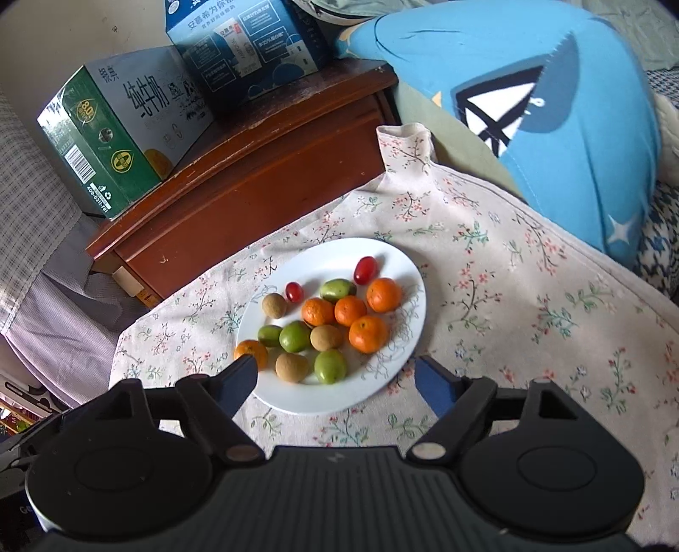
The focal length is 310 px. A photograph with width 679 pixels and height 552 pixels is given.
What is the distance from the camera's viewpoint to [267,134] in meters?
0.334

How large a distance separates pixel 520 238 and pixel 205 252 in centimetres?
40.4

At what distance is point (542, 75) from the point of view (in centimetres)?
11.4

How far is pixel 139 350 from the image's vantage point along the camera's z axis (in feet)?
1.410

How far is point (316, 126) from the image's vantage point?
35.4 centimetres

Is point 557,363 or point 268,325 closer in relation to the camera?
point 557,363

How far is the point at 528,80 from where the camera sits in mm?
126

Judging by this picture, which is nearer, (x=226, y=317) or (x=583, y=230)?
(x=583, y=230)

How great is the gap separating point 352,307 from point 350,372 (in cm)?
5.9

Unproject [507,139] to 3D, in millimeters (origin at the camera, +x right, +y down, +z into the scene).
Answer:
(118, -100, 177)

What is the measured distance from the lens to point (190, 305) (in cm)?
44.0

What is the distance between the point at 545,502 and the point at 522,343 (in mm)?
214

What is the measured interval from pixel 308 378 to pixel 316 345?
0.031 meters

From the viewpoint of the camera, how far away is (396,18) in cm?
23.0

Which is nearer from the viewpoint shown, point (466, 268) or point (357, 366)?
point (357, 366)

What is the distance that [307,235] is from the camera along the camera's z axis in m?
0.431

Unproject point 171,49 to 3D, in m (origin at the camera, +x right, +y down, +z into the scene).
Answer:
(-0.314, -0.451, 0.418)

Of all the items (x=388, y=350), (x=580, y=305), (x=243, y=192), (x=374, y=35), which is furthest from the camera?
(x=243, y=192)

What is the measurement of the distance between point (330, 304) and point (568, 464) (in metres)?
0.264

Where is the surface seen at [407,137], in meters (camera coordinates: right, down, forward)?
(0.079, -0.161, 0.312)

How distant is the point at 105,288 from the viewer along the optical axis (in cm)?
54.6

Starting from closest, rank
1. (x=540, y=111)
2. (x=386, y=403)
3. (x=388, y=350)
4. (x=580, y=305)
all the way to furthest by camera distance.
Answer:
(x=540, y=111) → (x=580, y=305) → (x=386, y=403) → (x=388, y=350)

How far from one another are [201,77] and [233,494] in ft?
2.182
